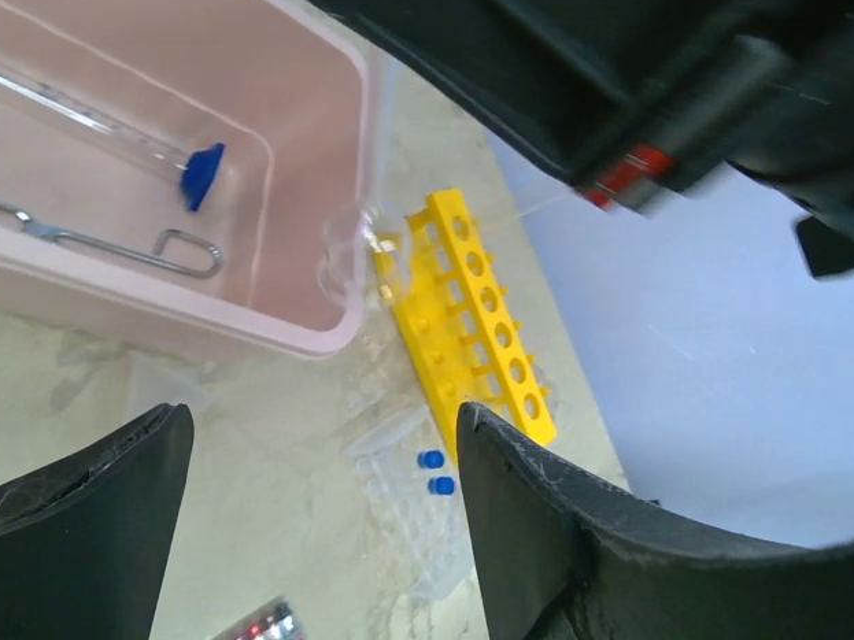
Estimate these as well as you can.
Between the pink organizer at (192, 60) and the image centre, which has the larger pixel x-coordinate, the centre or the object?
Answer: the centre
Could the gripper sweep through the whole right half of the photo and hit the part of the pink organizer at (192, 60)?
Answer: no
